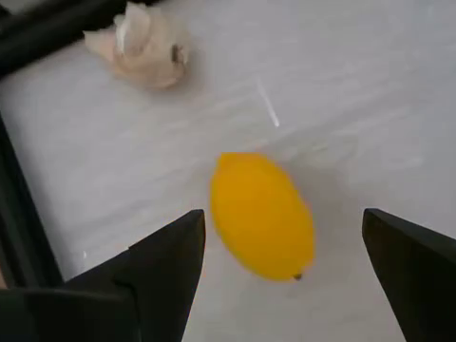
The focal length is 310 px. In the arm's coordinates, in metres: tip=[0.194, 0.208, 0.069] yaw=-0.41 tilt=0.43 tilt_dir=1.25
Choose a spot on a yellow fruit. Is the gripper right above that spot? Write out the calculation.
Yellow fruit: pixel (261, 218)
Where the gripper would land: (279, 221)
Error right in the picture ≈ -0.008 m
Error up in the picture ≈ 0.002 m
Picture right, in the arm's axes = (cos(yaw), sin(yaw)) = (cos(-0.41), sin(-0.41)) = (0.917, -0.399)
Picture up, in the arm's axes = (-sin(yaw), cos(yaw)) = (0.399, 0.917)
Move = error right × picture right + error up × picture up = -0.008 × (0.917, -0.399) + 0.002 × (0.399, 0.917) = (-0.007, 0.005) m
New position = tip + move = (0.194, 0.208) + (-0.007, 0.005) = (0.187, 0.213) m
Distance to move = √((-0.007)² + 0.005²) = 0.009 m
Lined up (within 0.02 m)? 0.009 < 0.02, so yes
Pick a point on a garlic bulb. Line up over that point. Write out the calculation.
Garlic bulb: pixel (142, 47)
Where the gripper would land: (279, 221)
Error right in the picture ≈ -0.066 m
Error up in the picture ≈ 0.085 m
Picture right, in the arm's axes = (cos(yaw), sin(yaw)) = (cos(-0.41), sin(-0.41)) = (0.917, -0.399)
Picture up, in the arm's axes = (-sin(yaw), cos(yaw)) = (0.399, 0.917)
Move = error right × picture right + error up × picture up = -0.066 × (0.917, -0.399) + 0.085 × (0.399, 0.917) = (-0.027, 0.104) m
New position = tip + move = (0.194, 0.208) + (-0.027, 0.104) = (0.167, 0.312) m
Distance to move = √((-0.027)² + 0.104²) = 0.107 m
Already lined up (within 0.02 m)? 0.107 ≥ 0.02, so no
